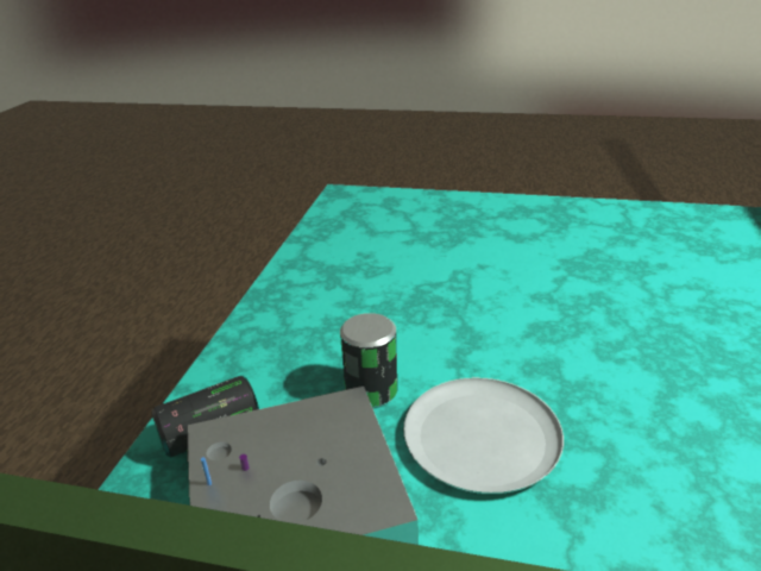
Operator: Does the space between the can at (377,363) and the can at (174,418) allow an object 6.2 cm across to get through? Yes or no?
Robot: Yes
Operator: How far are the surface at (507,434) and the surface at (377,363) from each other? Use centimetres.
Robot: 18.7
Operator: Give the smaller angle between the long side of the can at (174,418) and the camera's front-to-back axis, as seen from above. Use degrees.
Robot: 61
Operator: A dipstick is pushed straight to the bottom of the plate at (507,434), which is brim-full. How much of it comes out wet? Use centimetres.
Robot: 1.4
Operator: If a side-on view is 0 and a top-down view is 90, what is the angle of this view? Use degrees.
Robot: 32
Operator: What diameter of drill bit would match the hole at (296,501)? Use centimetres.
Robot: 5.4
